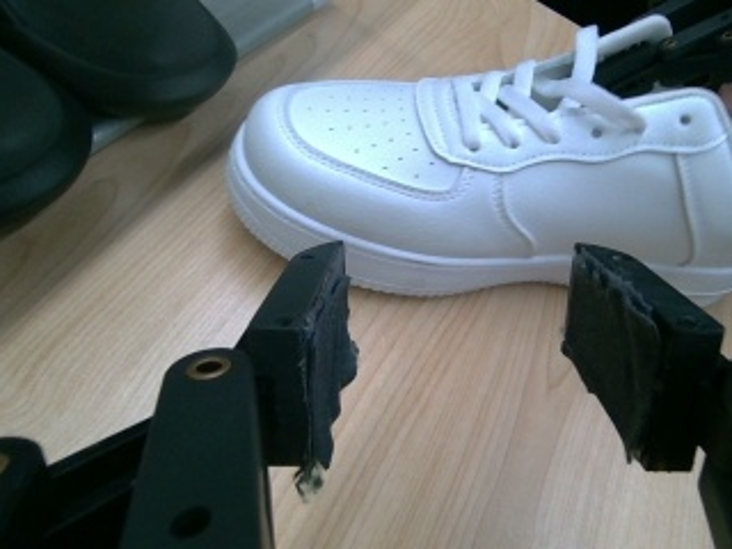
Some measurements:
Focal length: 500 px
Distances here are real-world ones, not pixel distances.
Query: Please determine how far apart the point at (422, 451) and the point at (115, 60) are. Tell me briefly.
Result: Approximately 21.1 centimeters.
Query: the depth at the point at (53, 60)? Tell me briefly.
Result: I'd estimate 21.9 centimeters.
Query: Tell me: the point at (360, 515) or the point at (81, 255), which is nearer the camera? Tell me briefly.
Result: The point at (360, 515).
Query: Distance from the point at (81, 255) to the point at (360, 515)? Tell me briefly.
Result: I'd say 15.2 centimeters.
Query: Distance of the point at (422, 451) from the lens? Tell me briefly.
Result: The point at (422, 451) sits about 20.0 centimeters away.
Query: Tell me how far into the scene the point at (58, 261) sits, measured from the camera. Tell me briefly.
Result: It's roughly 20.9 centimeters from the lens.
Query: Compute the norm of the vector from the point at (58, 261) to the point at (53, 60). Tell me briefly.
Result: I get 8.6 centimeters.
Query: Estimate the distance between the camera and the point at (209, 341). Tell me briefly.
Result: It's roughly 20.5 centimeters from the lens.
